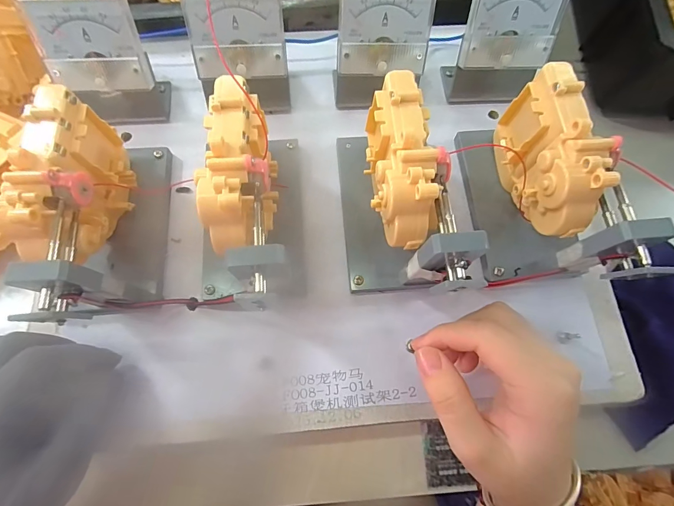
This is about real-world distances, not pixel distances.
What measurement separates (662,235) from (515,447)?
128 millimetres

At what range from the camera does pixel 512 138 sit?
25.0 cm

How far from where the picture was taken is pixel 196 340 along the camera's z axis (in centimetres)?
23.2

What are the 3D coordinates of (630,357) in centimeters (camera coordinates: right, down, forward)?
(19.7, 7.1, 23.9)

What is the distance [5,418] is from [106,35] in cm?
23.6

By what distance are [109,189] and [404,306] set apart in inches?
8.31

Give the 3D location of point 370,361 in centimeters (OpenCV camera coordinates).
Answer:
(2.2, 7.3, 23.3)

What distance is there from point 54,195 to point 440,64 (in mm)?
298

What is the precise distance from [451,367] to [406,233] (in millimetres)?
74

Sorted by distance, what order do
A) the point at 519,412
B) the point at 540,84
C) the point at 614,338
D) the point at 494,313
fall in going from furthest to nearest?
1. the point at 614,338
2. the point at 540,84
3. the point at 494,313
4. the point at 519,412

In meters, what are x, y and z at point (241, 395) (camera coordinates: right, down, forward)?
(-0.061, 0.091, 0.223)

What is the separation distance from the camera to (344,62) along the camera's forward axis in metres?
0.26

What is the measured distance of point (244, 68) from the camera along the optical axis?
0.809 feet

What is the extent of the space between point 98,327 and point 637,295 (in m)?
0.41

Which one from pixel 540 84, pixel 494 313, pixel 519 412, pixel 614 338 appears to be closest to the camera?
pixel 519 412

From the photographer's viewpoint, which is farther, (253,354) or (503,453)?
(253,354)

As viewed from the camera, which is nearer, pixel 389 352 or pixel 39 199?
pixel 39 199

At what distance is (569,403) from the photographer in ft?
0.53

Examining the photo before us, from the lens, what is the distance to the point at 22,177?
170mm

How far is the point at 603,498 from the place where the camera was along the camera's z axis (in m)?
0.39

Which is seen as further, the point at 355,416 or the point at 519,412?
the point at 355,416

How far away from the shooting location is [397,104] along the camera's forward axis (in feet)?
0.65

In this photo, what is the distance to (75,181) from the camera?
0.18 meters
